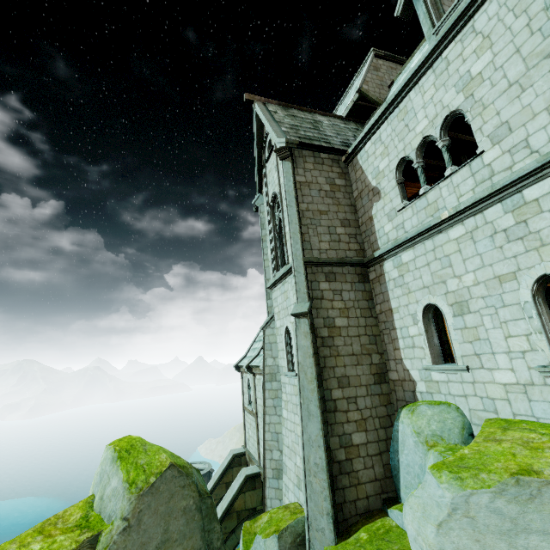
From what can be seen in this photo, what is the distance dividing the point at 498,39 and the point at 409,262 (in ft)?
20.1

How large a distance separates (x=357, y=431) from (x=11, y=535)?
9960 centimetres

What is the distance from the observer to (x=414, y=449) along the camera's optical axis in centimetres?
778

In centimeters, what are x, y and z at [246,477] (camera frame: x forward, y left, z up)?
(1531, 160, -1127)

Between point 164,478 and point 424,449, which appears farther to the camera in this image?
point 424,449

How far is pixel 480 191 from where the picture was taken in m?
7.03

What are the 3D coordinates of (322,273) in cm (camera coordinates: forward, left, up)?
(1089, -189, 5)

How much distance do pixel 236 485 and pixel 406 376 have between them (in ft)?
39.3

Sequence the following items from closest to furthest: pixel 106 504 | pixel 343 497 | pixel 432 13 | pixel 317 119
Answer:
1. pixel 106 504
2. pixel 343 497
3. pixel 432 13
4. pixel 317 119

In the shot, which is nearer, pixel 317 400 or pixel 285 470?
pixel 317 400

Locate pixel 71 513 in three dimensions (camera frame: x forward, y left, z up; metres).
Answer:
(5.23, 3.86, -4.53)

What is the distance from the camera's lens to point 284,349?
482 inches

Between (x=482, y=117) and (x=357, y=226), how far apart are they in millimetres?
5614

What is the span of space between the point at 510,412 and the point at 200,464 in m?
48.2

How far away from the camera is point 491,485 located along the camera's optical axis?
4516 mm

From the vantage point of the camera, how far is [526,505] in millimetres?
4227

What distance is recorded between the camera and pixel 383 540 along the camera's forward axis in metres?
6.96

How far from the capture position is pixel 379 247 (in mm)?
11000

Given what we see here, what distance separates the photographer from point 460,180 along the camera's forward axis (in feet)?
25.6

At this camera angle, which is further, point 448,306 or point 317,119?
point 317,119

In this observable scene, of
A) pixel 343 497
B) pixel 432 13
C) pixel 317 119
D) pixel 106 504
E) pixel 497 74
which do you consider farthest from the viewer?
pixel 317 119

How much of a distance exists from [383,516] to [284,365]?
597 centimetres

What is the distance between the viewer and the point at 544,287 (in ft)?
20.1
